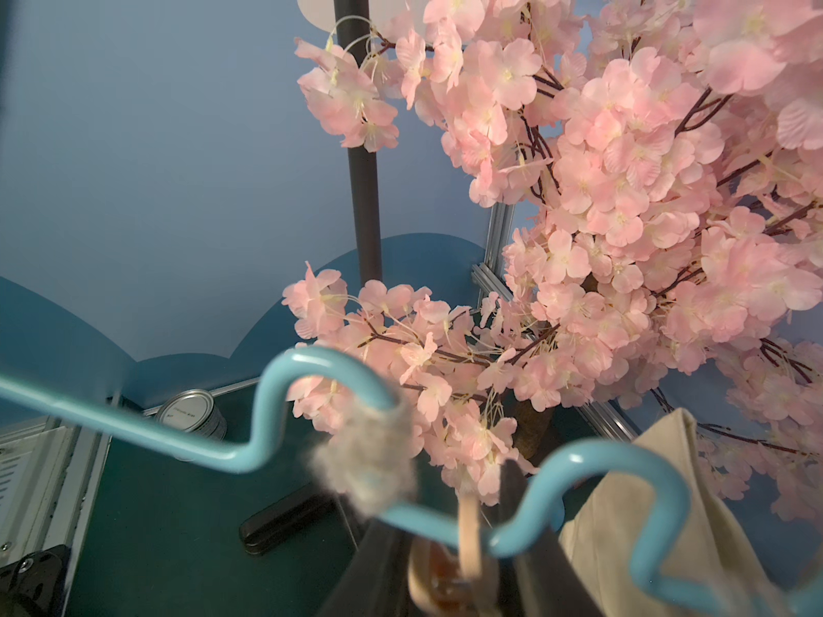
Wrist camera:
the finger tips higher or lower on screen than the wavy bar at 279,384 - Lower
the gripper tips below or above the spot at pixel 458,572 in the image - Above
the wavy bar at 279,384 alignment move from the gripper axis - Left 0.034 m, up 0.043 m
